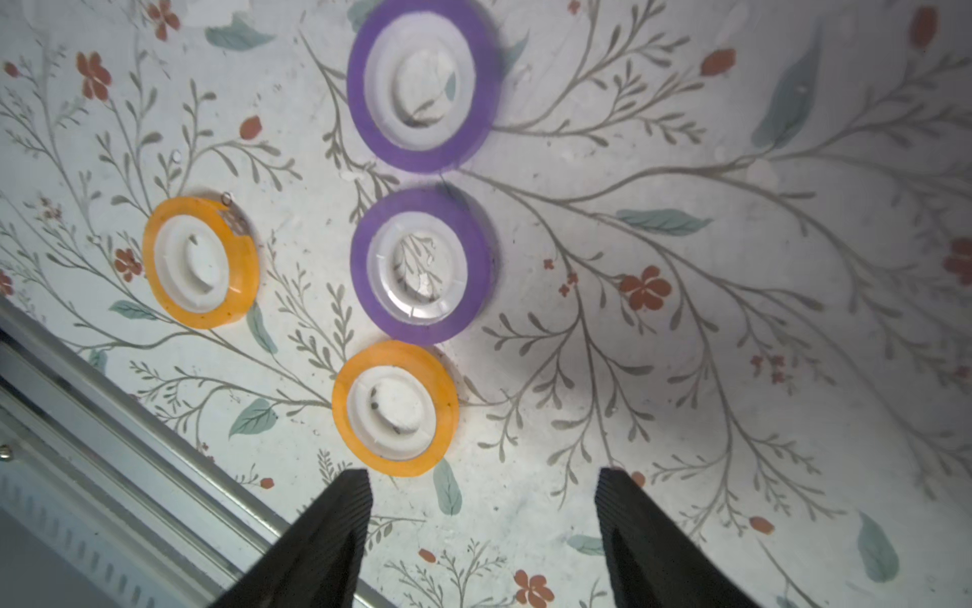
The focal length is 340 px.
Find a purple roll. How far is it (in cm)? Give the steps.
Location: (410, 26)
Edge pixels: (347, 86), (500, 86)
Size in pixels = 500 - 347 = 153 px
Real size ~ 5.5 cm
Depth = focal length * real size / size in pixels = 340 * 5.5 / 153 = 12.2 cm
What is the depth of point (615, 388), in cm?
12.9
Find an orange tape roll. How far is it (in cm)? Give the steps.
Location: (393, 400)
Edge pixels: (360, 353), (434, 465)
Size in pixels = sqrt((434 - 360)**2 + (465 - 353)**2) = 134 px
Real size ~ 5.4 cm
Depth = focal length * real size / size in pixels = 340 * 5.4 / 134 = 13.7 cm
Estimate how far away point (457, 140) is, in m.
0.117
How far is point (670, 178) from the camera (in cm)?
11.2
